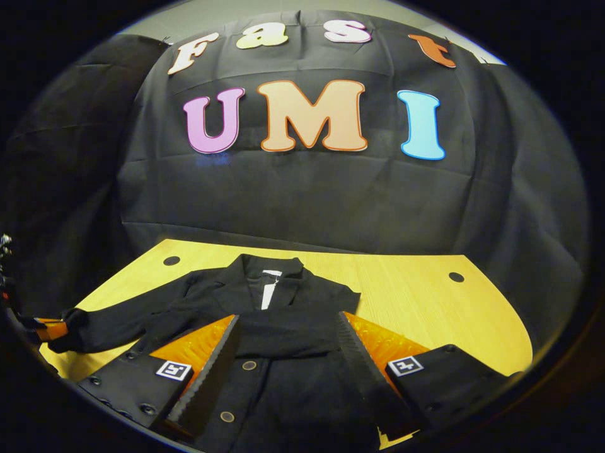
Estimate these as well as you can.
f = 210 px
In this image, the depth of the table at <421, 302> is roughly 39.7 centimetres.
In this image, the depth of point <326, 209> is roughly 72.0 centimetres.
In this image, the depth of point <204, 210> is roughly 78.1 centimetres.
In this image, the depth of point <313, 238> is roughly 76.1 centimetres.
In this image, the depth of point <316, 396> is roughly 18.5 centimetres.
